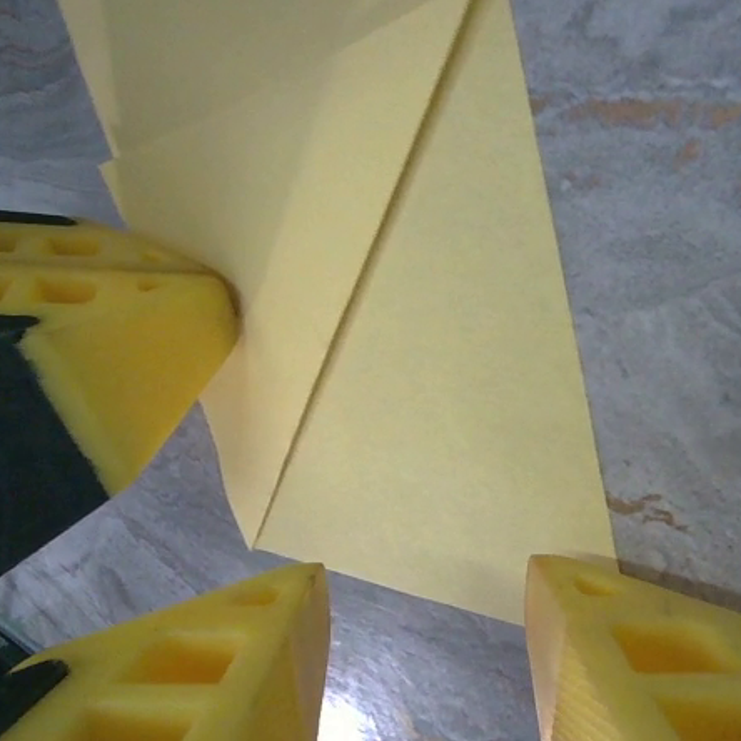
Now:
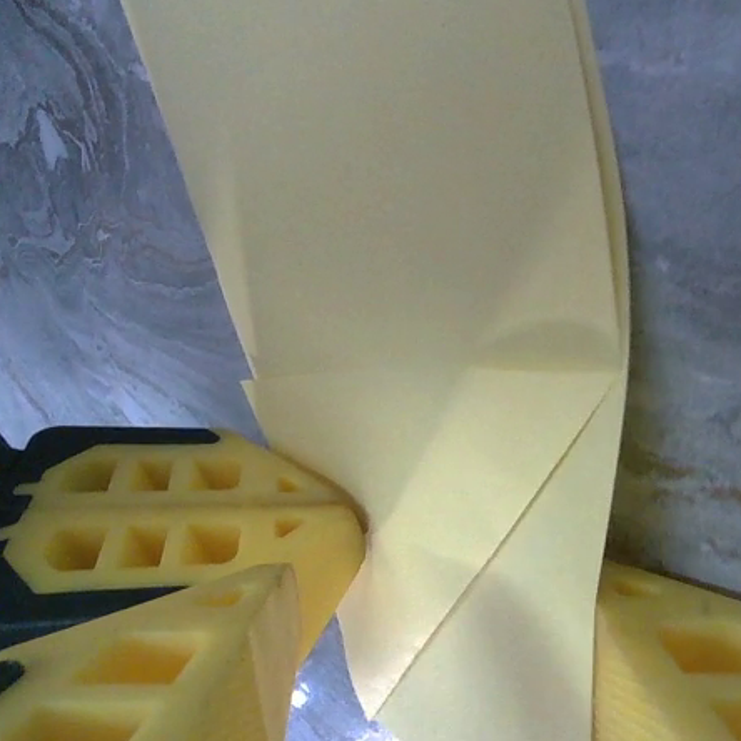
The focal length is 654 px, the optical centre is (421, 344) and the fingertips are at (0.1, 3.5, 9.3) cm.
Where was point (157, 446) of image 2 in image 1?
[1, 223]
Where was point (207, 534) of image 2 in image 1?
[58, 284]
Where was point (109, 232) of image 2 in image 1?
out of view
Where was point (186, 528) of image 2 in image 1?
[33, 278]
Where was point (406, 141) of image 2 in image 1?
out of view
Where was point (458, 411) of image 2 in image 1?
[324, 116]
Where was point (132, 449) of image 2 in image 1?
out of view
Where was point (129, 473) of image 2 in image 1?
out of view
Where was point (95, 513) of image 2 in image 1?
out of view
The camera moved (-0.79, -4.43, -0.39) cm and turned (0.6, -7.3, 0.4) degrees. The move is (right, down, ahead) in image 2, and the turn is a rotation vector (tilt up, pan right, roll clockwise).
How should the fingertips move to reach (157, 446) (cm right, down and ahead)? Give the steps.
Same point in image 1: (1, 223)
Lens distortion: small
Without the rotation = (1, 223) rotated by (-0.6, 7.3, -0.4) degrees = (110, 241)
Shift in y = 241 - 446 = -205 px
Pixels from centre = 241 - 344 = -103 px
Depth = (focal length · move down - pixels from centre · move ahead) / shift = (654 · (-4.43) - (-103) · (-0.39)) / (-205) = (-2897.22 - 40.17) / (-205) = -2937.39 / (-205) = 14.3 cm
Right of the camera = (x - centre x) · depth / focal length = (157 - 421) · 14.3 / 654 = -5.8 cm
Down from the camera = (y - centre y) · depth / focal length = (446 - 344) · 14.3 / 654 = 2.2 cm
From the fingertips = (right, down, depth) - fingertips = (-5.8, 2.2, 14.3) - (0.1, 3.5, 9.3) = (-5.9, -1.3, 5.0) cm
Between the fingers? no
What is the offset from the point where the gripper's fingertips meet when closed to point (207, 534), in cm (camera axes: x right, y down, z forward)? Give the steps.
Same point in image 1: (58, 284)
Lens distortion: small
Without the rotation = (58, 284) rotated by (-0.6, 7.3, -0.4) degrees = (160, 296)
Shift in y = 296 - 534 = -238 px
Pixels from centre = 296 - 344 = -48 px
Depth = (focal length · move down - pixels from centre · move ahead) / shift = (654 · (-4.43) - (-48) · (-0.39)) / (-238) = (-2897.22 - 18.72) / (-238) = -2915.94 / (-238) = 12.3 cm
Right of the camera = (x - centre x) · depth / focal length = (207 - 421) · 12.3 / 654 = -4.0 cm
Down from the camera = (y - centre y) · depth / focal length = (534 - 344) · 12.3 / 654 = 3.6 cm
From the fingertips = (right, down, depth) - fingertips = (-4.0, 3.6, 12.3) - (0.1, 3.5, 9.3) = (-4.1, 0.1, 3.0) cm
Between the fingers? no
